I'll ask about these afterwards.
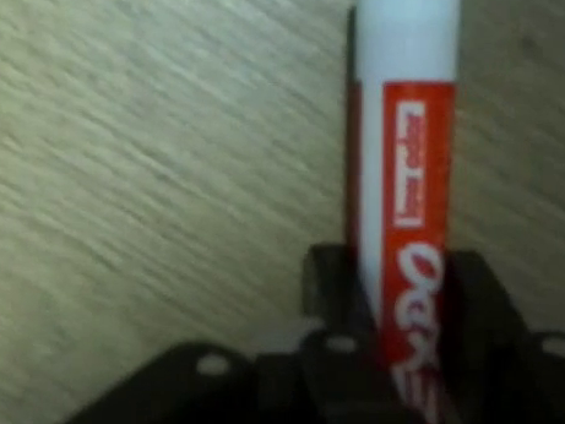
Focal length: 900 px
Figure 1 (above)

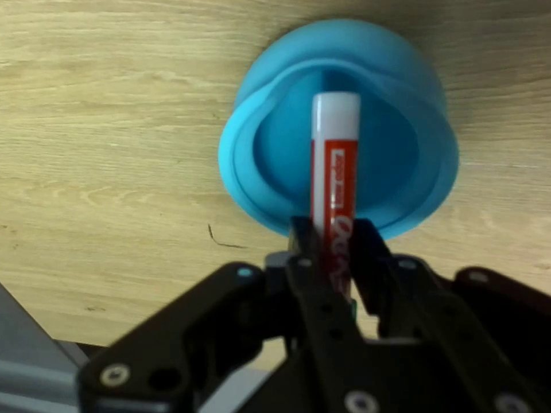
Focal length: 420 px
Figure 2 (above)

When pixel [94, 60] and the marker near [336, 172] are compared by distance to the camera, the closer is the marker near [336, 172].
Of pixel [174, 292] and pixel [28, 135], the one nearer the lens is pixel [28, 135].
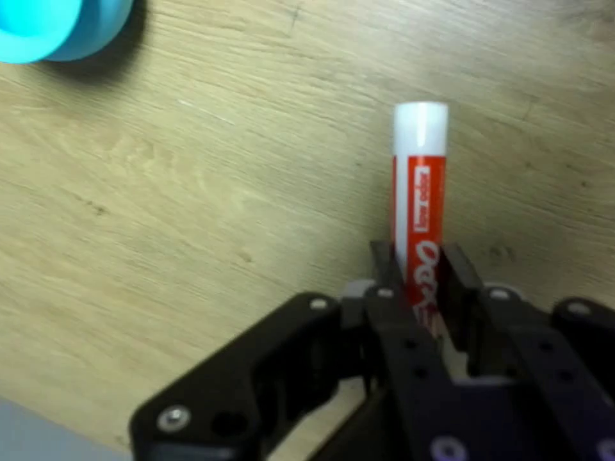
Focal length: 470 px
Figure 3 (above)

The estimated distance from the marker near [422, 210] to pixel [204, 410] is 9.9 cm.
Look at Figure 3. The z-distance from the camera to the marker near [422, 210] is 15.6 cm.
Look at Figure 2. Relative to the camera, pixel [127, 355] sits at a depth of 8.6 cm.
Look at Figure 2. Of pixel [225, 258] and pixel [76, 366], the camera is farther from pixel [76, 366].
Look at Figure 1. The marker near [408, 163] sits 15.8 cm from the camera.
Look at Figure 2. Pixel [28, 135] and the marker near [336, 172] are 24.0 cm apart.
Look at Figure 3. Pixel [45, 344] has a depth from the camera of 44.3 cm.
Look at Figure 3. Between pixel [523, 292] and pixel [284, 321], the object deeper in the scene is pixel [523, 292].
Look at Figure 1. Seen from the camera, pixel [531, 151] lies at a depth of 17.9 cm.
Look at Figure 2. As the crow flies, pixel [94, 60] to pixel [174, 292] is 24.8 cm.
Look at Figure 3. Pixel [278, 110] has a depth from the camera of 31.2 cm.
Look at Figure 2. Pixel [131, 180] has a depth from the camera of 30.7 cm.
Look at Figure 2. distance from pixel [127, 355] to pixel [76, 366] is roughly 67.4 cm
